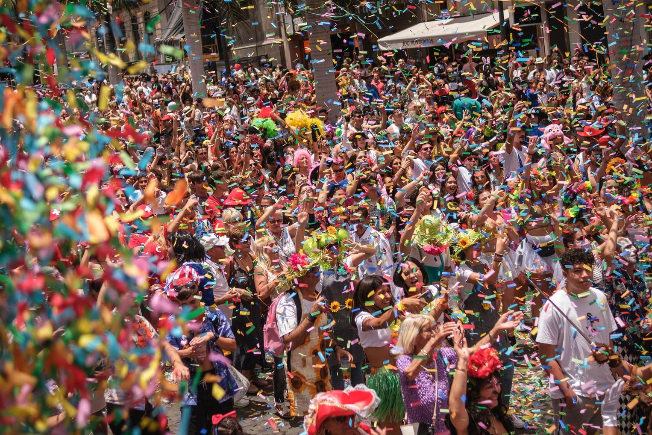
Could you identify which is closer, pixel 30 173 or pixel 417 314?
pixel 30 173

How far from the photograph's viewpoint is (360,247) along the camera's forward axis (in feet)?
24.9

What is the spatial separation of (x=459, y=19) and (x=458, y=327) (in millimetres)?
25104

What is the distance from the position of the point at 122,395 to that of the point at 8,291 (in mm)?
4101

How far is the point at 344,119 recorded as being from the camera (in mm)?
14507

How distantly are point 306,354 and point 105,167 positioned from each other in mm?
4958

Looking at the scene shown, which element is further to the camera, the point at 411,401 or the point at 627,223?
the point at 627,223

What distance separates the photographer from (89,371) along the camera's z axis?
232 centimetres

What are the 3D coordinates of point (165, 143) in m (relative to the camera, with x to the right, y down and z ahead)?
(-3.49, -1.62, 17.96)

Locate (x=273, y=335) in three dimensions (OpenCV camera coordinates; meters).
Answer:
(-0.46, 1.03, 7.19)

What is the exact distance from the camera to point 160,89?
80.5 feet

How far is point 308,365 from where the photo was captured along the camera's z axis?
703 centimetres

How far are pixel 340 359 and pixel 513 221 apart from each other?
2519mm

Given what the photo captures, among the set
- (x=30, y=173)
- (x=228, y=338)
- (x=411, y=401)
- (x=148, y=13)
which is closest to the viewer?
(x=30, y=173)

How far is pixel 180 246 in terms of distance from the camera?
7932mm

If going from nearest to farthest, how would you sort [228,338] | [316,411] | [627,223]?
[316,411] < [228,338] < [627,223]

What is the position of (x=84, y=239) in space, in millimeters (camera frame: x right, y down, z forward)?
(-603, 56, 2054)

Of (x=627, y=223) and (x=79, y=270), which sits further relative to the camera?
(x=627, y=223)

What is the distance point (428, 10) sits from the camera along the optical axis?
33.0 meters

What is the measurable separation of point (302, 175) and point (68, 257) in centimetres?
951

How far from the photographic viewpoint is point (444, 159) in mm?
12158

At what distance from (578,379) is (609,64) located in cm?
744

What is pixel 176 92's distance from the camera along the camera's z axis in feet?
77.1
